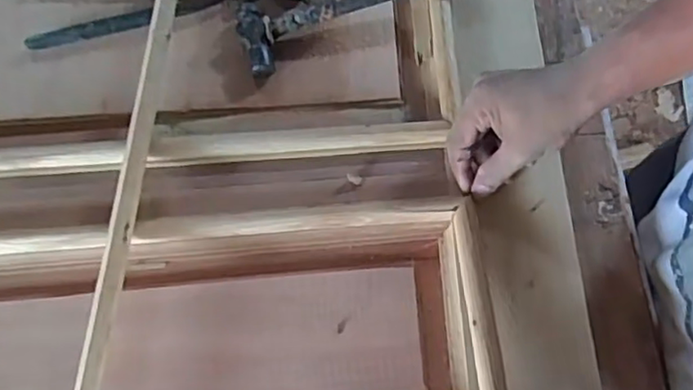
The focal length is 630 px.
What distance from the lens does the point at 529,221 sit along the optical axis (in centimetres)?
55.1

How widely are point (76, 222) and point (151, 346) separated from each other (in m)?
0.14

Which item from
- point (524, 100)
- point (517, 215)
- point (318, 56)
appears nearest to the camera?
point (524, 100)

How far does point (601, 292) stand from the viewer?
60.6 cm

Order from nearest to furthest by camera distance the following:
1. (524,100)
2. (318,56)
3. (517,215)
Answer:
(524,100), (517,215), (318,56)

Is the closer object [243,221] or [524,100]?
[524,100]

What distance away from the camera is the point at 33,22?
0.70m

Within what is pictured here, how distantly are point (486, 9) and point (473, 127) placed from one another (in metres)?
0.18

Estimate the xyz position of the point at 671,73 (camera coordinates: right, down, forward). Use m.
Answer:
(0.249, -0.094, 0.458)

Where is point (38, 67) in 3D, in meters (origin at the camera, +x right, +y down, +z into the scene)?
(-0.296, -0.125, 0.672)

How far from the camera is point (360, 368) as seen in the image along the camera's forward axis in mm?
527

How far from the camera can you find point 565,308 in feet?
1.71

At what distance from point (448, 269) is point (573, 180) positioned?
0.20 m

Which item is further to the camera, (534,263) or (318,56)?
(318,56)

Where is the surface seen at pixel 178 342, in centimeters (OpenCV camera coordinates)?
(-13.5, 12.2, 54.6)

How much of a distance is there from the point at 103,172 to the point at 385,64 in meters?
0.28

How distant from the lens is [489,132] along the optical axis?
0.53 m

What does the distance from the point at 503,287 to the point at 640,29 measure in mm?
236

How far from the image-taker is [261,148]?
59.0 centimetres

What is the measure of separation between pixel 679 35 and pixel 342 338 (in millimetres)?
358

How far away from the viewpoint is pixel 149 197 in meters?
0.59

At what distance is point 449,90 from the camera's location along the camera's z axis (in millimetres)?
588
